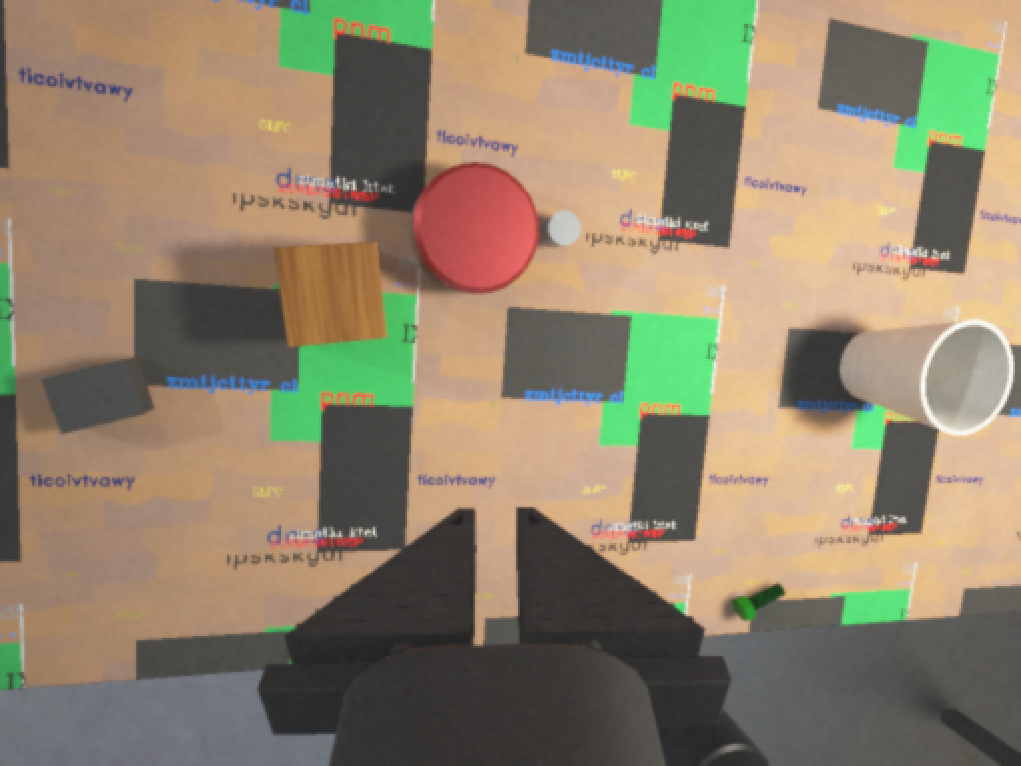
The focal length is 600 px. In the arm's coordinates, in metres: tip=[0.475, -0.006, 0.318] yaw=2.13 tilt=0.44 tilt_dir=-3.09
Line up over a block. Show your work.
Block: pixel (332, 294)
Going straight down, the gripper lands at: (409, 384)
Offset right in the picture ≈ -0.048 m
Offset up in the picture ≈ 0.064 m
Picture right, in the arm's axes = (cos(yaw), sin(yaw)) = (cos(2.13), sin(2.13)) = (-0.531, 0.848)
Picture up, in the arm's axes = (-sin(yaw), cos(yaw)) = (-0.848, -0.531)
Move = offset right × picture right + offset up × picture up = -0.048 × (-0.531, 0.848) + 0.064 × (-0.848, -0.531) = (-0.029, -0.075) m
New position = tip + move = (0.475, -0.006) + (-0.029, -0.075) = (0.446, -0.081) m
Distance to move = √((-0.029)² + (-0.075)²) = 0.080 m
Lined up already (within 0.02 m)? 0.080 ≥ 0.02, so no
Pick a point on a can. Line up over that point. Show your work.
Can: pixel (475, 228)
Going straight down, the gripper lands at: (409, 384)
Offset right in the picture ≈ 0.043 m
Offset up in the picture ≈ 0.106 m
Picture right, in the arm's axes = (cos(yaw), sin(yaw)) = (cos(2.13), sin(2.13)) = (-0.531, 0.848)
Picture up, in the arm's axes = (-sin(yaw), cos(yaw)) = (-0.848, -0.531)
Move = offset right × picture right + offset up × picture up = 0.043 × (-0.531, 0.848) + 0.106 × (-0.848, -0.531) = (-0.113, -0.020) m
New position = tip + move = (0.475, -0.006) + (-0.113, -0.020) = (0.362, -0.026) m
Distance to move = √((-0.113)² + (-0.020)²) = 0.115 m
Lined up already (within 0.02 m)? 0.115 ≥ 0.02, so no
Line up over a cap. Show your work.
Cap: pixel (559, 230)
Going straight down, the gripper lands at: (409, 384)
Offset right in the picture ≈ 0.104 m
Offset up in the picture ≈ 0.107 m
Picture right, in the arm's axes = (cos(yaw), sin(yaw)) = (cos(2.13), sin(2.13)) = (-0.531, 0.848)
Picture up, in the arm's axes = (-sin(yaw), cos(yaw)) = (-0.848, -0.531)
Move = offset right × picture right + offset up × picture up = 0.104 × (-0.531, 0.848) + 0.107 × (-0.848, -0.531) = (-0.146, 0.031) m
New position = tip + move = (0.475, -0.006) + (-0.146, 0.031) = (0.329, 0.025) m
Distance to move = √((-0.146)² + 0.031²) = 0.149 m
Lined up already (within 0.02 m)? 0.149 ≥ 0.02, so no
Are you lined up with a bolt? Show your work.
Bolt: pixel (756, 601)
Going straight down, the gripper lands at: (409, 384)
Offset right in the picture ≈ 0.290 m
Offset up in the picture ≈ -0.199 m
Picture right, in the arm's axes = (cos(yaw), sin(yaw)) = (cos(2.13), sin(2.13)) = (-0.531, 0.848)
Picture up, in the arm's axes = (-sin(yaw), cos(yaw)) = (-0.848, -0.531)
Move = offset right × picture right + offset up × picture up = 0.290 × (-0.531, 0.848) + (-0.199) × (-0.848, -0.531) = (0.015, 0.352) m
New position = tip + move = (0.475, -0.006) + (0.015, 0.352) = (0.490, 0.346) m
Distance to move = √(0.015² + 0.352²) = 0.352 m
Lined up (within 0.02 m)? 0.352 ≥ 0.02, so no
